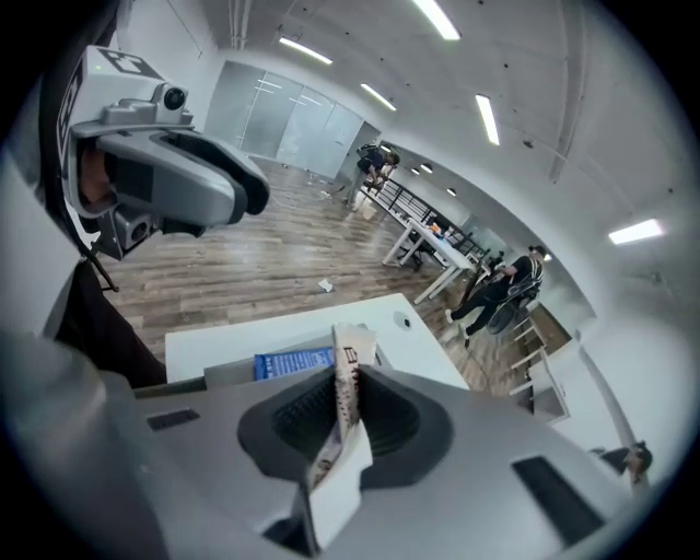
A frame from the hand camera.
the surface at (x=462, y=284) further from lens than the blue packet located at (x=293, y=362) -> yes
